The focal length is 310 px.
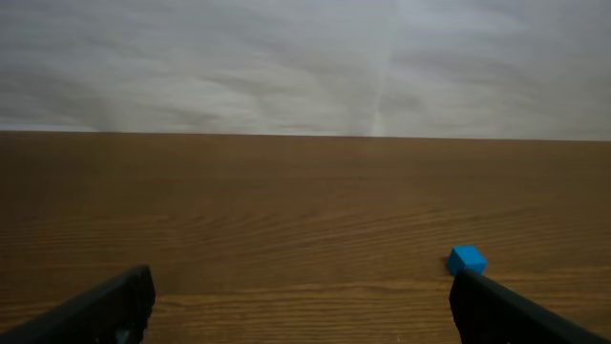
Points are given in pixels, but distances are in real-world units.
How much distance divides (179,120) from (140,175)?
0.555ft

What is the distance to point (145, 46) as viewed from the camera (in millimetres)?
525

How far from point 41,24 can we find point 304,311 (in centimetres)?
58.4

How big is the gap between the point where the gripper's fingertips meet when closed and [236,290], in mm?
229

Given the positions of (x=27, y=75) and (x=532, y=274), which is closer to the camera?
(x=532, y=274)

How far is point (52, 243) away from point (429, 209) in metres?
0.475

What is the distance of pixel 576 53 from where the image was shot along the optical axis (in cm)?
63.3

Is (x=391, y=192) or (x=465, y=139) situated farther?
(x=465, y=139)

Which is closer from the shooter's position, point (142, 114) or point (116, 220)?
point (116, 220)

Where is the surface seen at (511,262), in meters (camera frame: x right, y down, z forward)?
(0.253, 0.107, 0.366)

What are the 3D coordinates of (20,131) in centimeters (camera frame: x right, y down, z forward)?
(-51.4, -7.6, 56.6)

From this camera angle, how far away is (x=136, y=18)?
50.2cm

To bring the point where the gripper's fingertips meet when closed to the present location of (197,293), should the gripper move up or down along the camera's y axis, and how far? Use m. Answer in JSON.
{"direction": "down", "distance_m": 0.080}

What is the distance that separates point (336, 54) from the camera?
57.8 cm

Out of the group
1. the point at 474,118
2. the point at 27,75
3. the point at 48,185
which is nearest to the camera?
the point at 48,185

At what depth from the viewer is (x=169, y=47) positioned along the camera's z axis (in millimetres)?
532

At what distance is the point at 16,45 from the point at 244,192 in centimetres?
44.5

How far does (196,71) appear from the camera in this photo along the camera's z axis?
22.02 inches

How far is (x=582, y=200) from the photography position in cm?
50.7

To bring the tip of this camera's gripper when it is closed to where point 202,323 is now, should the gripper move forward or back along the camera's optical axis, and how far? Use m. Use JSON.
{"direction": "forward", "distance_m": 0.174}

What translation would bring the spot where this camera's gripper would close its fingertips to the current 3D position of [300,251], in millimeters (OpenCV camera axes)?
(2, 55, 259)

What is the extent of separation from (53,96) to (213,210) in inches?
15.51

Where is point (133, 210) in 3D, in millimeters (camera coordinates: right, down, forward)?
(-213, 49, 397)

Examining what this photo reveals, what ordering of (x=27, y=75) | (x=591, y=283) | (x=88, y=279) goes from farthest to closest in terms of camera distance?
1. (x=27, y=75)
2. (x=591, y=283)
3. (x=88, y=279)

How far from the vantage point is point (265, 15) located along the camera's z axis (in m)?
0.528

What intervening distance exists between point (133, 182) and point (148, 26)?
10.43 inches

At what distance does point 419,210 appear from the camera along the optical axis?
447 mm
